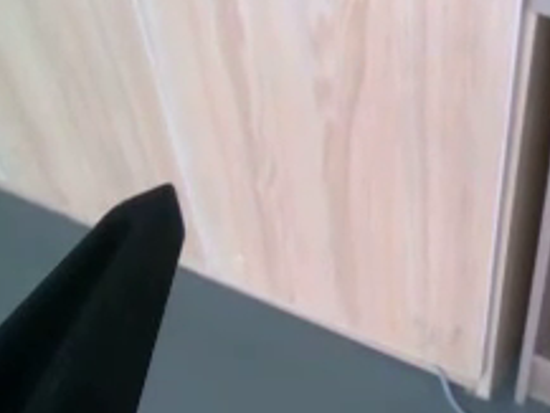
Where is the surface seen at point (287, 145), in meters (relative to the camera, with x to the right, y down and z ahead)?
(0.017, -0.069, 0.970)

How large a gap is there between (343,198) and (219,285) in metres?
0.40

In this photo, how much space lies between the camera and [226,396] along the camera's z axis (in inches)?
47.07

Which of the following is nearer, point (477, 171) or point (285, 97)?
point (477, 171)

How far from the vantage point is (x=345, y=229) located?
101.4 cm

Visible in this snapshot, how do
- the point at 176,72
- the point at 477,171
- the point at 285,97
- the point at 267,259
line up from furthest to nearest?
the point at 267,259 → the point at 176,72 → the point at 285,97 → the point at 477,171

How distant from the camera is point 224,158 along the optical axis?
3.433 ft

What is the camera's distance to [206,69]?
3.140 ft

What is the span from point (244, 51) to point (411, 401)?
0.55 m

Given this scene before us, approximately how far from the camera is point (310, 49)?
854 millimetres

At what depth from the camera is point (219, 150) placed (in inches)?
40.97

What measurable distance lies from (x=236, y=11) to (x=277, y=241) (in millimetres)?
338

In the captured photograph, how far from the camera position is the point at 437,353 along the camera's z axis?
1088 millimetres

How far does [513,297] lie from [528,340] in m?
0.07

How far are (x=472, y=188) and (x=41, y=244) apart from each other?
77.9cm

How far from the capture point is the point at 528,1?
2.266 ft

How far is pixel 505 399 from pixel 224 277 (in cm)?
44.1

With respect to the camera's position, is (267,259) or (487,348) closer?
(487,348)

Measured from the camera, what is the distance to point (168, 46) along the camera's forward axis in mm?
966

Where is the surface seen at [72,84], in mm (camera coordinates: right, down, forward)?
(-251, -153, 1121)

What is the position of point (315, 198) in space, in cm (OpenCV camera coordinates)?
(5.0, -0.8, 100.6)

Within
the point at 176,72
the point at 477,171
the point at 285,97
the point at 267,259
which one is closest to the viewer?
the point at 477,171
